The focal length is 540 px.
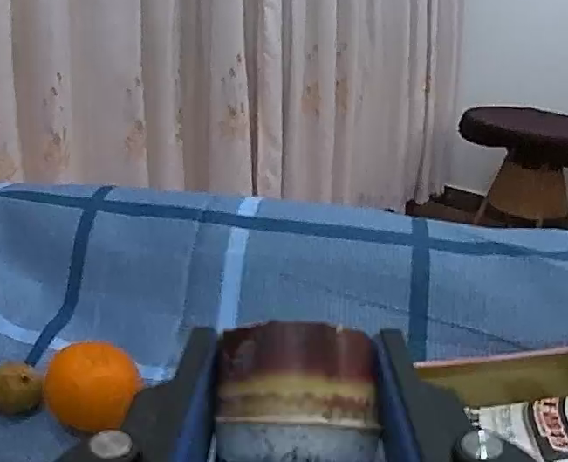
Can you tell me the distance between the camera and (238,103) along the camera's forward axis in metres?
1.366

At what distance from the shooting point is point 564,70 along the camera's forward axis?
212.2 centimetres

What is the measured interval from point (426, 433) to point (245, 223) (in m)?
0.244

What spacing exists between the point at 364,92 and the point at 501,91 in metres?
0.846

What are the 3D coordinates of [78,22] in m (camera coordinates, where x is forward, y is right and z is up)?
(1.066, -0.459, 0.461)

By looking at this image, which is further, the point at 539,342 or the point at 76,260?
the point at 76,260

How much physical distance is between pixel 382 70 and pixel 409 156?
17.54 inches

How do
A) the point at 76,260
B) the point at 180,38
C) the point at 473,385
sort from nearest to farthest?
the point at 473,385, the point at 76,260, the point at 180,38

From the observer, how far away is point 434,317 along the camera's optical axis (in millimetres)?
280

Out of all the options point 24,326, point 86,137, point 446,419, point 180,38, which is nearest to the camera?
point 446,419

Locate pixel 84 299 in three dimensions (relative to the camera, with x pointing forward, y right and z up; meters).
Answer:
(0.315, -0.124, -0.043)

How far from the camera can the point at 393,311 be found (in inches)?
11.21

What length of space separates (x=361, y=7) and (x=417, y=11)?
1.187 feet

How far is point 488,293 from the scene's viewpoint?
27.9 centimetres

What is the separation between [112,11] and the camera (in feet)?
3.572

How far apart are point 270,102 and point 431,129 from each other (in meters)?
1.107

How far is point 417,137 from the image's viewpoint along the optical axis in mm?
2281

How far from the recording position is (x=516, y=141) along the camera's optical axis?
5.861 feet

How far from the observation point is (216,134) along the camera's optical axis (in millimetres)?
1383

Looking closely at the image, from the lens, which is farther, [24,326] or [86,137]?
[86,137]

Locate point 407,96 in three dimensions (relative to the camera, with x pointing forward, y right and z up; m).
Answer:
(2.146, 0.518, 0.559)

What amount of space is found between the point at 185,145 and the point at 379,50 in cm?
96.1

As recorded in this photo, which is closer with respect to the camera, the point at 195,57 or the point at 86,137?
the point at 86,137
